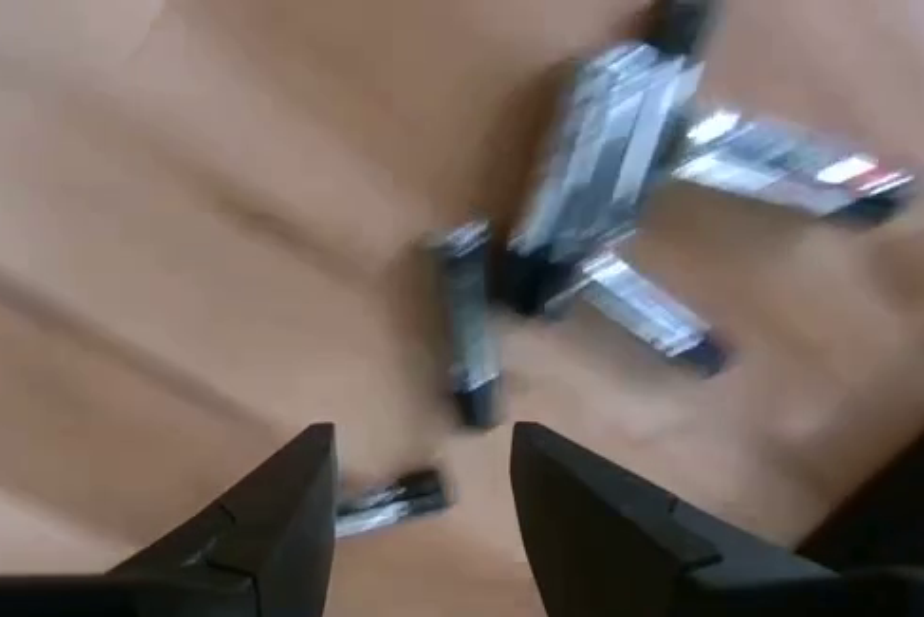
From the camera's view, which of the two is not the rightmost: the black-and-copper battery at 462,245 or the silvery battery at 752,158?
the black-and-copper battery
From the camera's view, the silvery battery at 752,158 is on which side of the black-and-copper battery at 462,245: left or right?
right
